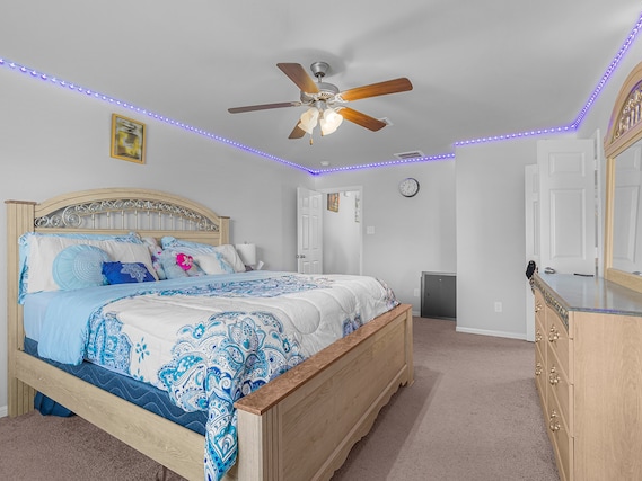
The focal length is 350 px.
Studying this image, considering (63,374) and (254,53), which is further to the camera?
(254,53)

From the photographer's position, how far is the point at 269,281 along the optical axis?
2.72 metres

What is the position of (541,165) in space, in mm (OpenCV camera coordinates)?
(1831, -631, 3003)

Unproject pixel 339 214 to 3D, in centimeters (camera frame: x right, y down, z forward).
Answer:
(38, -57, 767)

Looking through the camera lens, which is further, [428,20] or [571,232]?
[571,232]

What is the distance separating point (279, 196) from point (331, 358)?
147 inches

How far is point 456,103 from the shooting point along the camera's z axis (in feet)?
10.4

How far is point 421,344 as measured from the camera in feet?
13.0

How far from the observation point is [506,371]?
3.17 m

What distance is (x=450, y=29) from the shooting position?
2.07 m

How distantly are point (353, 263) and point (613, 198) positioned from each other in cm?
537

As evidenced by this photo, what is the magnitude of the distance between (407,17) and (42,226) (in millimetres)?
2821

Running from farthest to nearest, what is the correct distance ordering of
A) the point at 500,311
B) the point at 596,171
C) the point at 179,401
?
the point at 500,311, the point at 596,171, the point at 179,401

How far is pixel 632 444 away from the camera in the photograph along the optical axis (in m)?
1.32

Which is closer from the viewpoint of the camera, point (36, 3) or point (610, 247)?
point (36, 3)

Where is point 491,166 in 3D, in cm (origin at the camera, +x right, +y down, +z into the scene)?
(205, -90, 431)

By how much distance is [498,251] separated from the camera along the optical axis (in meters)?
4.31

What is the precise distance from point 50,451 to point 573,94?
4.48 m

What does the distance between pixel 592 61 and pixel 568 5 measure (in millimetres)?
838

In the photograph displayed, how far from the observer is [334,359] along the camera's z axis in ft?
5.44

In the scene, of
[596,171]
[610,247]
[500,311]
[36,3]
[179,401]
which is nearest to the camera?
[179,401]

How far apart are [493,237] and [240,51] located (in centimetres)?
354

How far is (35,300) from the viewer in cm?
213
